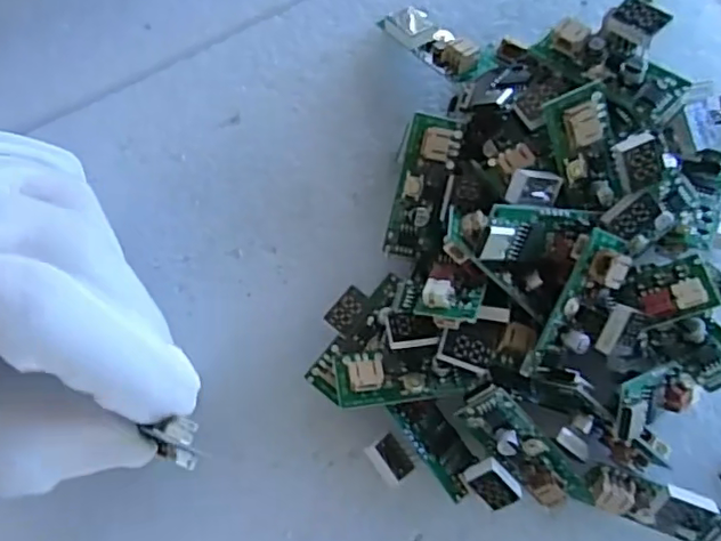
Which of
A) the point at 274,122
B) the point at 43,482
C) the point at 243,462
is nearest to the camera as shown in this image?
the point at 43,482

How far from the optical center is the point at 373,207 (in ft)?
0.638

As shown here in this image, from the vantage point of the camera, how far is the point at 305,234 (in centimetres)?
19.1

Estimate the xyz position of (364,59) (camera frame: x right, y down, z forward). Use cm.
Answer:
(0.1, -6.5, 20.2)

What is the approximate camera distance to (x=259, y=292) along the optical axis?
0.612 ft

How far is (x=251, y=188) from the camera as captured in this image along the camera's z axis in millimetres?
193

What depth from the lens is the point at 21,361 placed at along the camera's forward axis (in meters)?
0.132

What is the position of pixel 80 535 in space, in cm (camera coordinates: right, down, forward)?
(-7.6, 7.2, 17.2)

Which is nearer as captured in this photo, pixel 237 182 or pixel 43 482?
pixel 43 482

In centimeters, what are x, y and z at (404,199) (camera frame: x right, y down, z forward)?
(1.2, -1.9, 17.6)

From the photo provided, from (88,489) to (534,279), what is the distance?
13.1cm

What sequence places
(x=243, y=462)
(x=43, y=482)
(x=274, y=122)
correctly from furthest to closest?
(x=274, y=122)
(x=243, y=462)
(x=43, y=482)

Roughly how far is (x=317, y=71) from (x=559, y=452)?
0.424 ft

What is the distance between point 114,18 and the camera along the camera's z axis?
202 millimetres

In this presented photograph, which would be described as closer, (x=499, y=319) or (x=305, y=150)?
(x=499, y=319)

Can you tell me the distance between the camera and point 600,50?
0.170 metres

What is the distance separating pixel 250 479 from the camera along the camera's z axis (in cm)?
17.6

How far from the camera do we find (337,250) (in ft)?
0.630

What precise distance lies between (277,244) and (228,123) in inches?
1.61

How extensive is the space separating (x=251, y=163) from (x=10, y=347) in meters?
0.089

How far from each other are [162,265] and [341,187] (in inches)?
2.27

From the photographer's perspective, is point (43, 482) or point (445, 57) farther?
point (445, 57)
